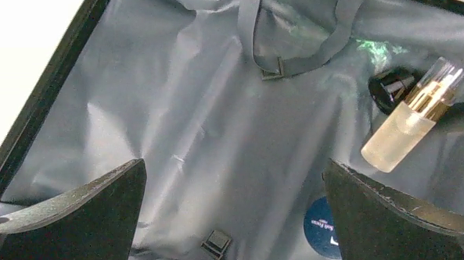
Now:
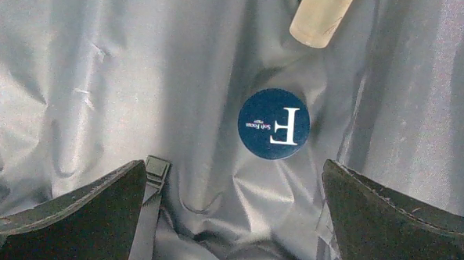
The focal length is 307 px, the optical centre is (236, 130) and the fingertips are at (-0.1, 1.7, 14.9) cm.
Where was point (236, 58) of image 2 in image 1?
[312, 163]
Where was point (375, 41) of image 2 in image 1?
[438, 179]
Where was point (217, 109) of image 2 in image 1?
[287, 202]
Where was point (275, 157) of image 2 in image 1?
[332, 257]
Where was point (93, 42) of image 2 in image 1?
[200, 123]
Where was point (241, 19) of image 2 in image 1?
[322, 134]
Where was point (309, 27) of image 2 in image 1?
[378, 154]
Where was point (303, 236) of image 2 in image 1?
out of view
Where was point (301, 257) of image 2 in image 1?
out of view
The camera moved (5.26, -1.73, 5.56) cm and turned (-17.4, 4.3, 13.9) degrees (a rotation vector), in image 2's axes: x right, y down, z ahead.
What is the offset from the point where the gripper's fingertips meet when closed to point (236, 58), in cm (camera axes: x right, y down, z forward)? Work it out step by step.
In image 1: (312, 163)
Lens distortion: small
Without the rotation = (312, 163) rotated by (17.4, -4.3, -13.9) degrees = (284, 53)
Shift in x = 284 − 236 = 48 px
Pixels from centre = 284 − 236 = 48 px
Depth = (focal length × move right − pixels from centre × move ahead) ÷ shift = (307 × 5.26 − 48 × 5.56) ÷ 48 = (1614.82 − 266.88) ÷ 48 = 1347.94 ÷ 48 = 28.1 cm
Right of the camera = (x − centre x) × depth ÷ focal length = (236 − 236) × 28.1 ÷ 307 = 0.0 cm
Down from the camera = (y − centre y) × depth ÷ focal length = (58 − 130) × 28.1 ÷ 307 = -6.6 cm
Offset = (right, down, depth) − fingertips = (0.0, -6.6, 28.1) − (-0.1, 1.7, 14.9) = (0.1, -8.3, 13.2) cm
Between the fingers? no
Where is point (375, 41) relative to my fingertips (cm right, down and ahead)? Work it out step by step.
In image 1: (438, 179)
Lens distortion: small
Without the rotation = (438, 179) rotated by (17.4, -4.3, -13.9) degrees = (405, 40)
Shift in x = 405 − 375 = 30 px
Pixels from centre = 405 − 236 = 169 px
Depth = (focal length × move right − pixels from centre × move ahead) ÷ shift = (307 × 5.26 − 169 × 5.56) ÷ 30 = (1614.82 − 939.64) ÷ 30 = 675.18 ÷ 30 = 22.5 cm
Right of the camera ≈ 10.4 cm
Down from the camera ≈ -6.6 cm
Offset = (right, down, depth) − fingertips = (10.4, -6.6, 22.5) − (-0.1, 1.7, 14.9) = (10.5, -8.3, 7.6) cm
Between the fingers? no
